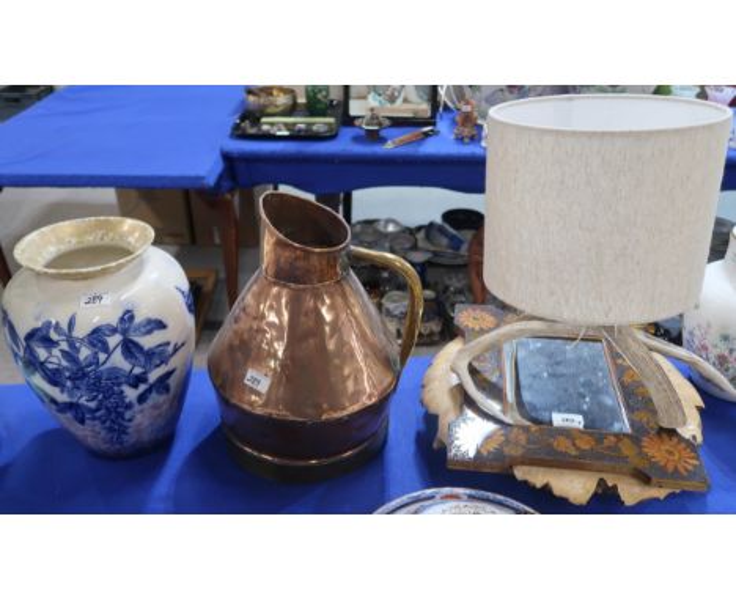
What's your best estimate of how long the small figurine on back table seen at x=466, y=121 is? Lengthwise, the small figurine on back table seen at x=466, y=121 comes in at around 0.12 m.
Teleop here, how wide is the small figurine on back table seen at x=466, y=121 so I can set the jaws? In reality, the small figurine on back table seen at x=466, y=121 is 0.06 m wide.
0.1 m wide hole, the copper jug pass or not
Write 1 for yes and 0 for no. 0
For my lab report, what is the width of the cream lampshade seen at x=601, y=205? Width-wise, the cream lampshade seen at x=601, y=205 comes in at 0.34 m.
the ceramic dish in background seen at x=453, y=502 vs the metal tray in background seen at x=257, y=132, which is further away Of the ceramic dish in background seen at x=453, y=502 and the metal tray in background seen at x=257, y=132, the one with the larger depth is the metal tray in background.
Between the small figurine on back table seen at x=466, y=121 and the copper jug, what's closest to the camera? Between the small figurine on back table seen at x=466, y=121 and the copper jug, the lens is nearest to the copper jug.
